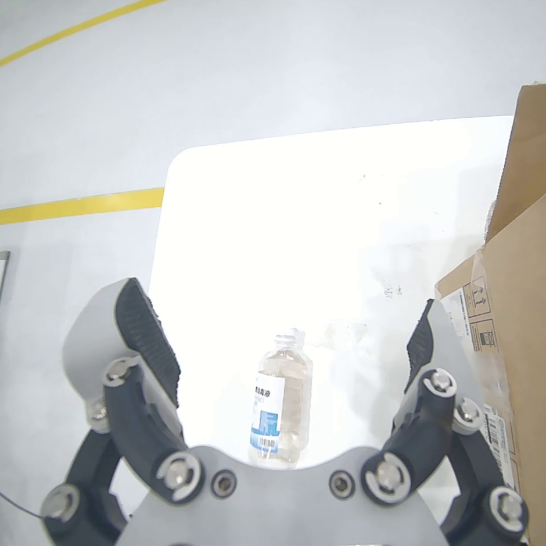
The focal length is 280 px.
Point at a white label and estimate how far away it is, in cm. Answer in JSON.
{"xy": [268, 388], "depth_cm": 35.3}
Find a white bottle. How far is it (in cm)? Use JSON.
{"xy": [279, 435], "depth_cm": 33.9}
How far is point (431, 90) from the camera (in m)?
1.110
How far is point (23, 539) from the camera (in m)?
1.094
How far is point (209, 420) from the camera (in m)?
0.422
